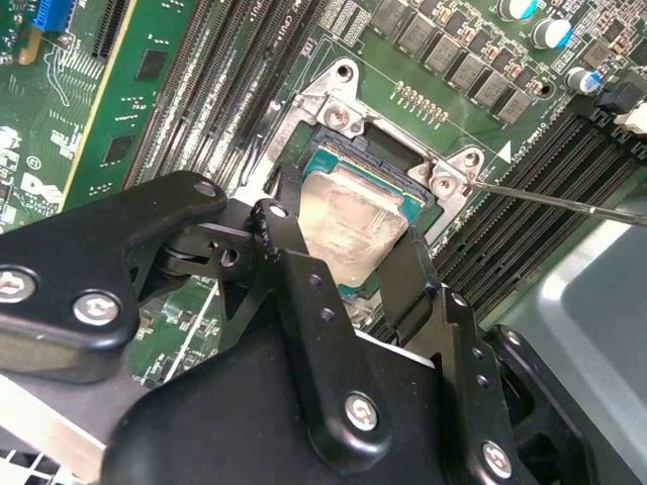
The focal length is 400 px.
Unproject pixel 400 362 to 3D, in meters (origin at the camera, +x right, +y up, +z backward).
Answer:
(0.017, -0.027, -0.088)

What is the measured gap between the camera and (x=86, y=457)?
0.053 m

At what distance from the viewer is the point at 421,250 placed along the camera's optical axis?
0.140 meters

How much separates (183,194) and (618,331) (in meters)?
0.150

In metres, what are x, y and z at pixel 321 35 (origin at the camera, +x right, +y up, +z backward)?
(0.000, 0.066, -0.128)

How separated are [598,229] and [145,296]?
170mm

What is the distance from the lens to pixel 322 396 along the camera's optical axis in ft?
0.201

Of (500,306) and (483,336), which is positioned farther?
(500,306)

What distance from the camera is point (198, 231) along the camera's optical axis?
99 mm

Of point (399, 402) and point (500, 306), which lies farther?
point (500, 306)

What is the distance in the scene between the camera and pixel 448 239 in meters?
0.163

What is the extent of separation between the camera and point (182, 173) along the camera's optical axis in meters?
0.106

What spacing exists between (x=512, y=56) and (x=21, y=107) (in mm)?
169

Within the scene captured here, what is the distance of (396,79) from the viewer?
0.134 m

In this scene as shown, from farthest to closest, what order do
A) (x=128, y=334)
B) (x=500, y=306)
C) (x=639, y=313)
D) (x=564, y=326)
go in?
(x=500, y=306) → (x=564, y=326) → (x=639, y=313) → (x=128, y=334)

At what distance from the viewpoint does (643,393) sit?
0.122m

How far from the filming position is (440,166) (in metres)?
0.143

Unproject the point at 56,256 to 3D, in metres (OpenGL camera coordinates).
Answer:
(-0.043, -0.003, -0.064)

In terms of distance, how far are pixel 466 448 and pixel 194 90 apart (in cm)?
12.8

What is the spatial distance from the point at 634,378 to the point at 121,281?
15.1cm

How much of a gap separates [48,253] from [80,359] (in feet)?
0.065

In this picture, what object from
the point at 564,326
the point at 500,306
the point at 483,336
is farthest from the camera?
the point at 500,306

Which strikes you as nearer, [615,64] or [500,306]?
[615,64]
